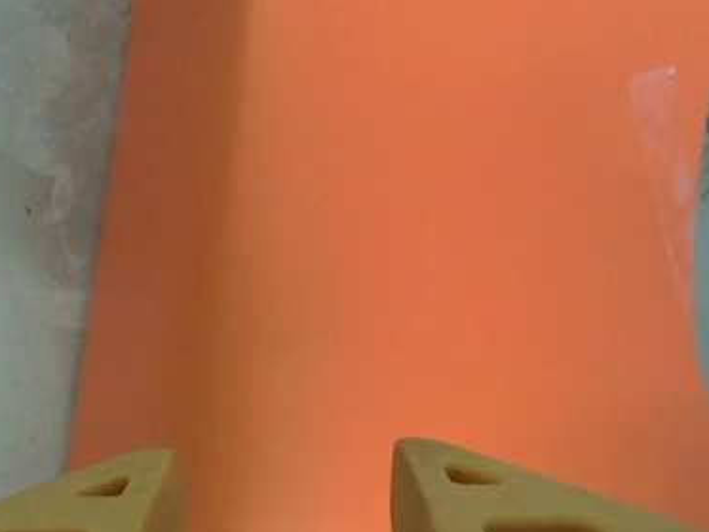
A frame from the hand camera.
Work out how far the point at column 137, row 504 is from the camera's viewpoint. About 7.5 cm from the camera.
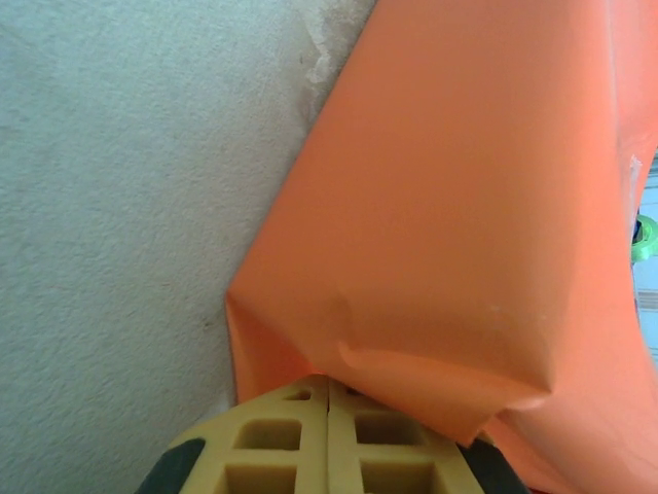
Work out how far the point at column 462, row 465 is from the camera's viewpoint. About 5.6 cm from the camera.
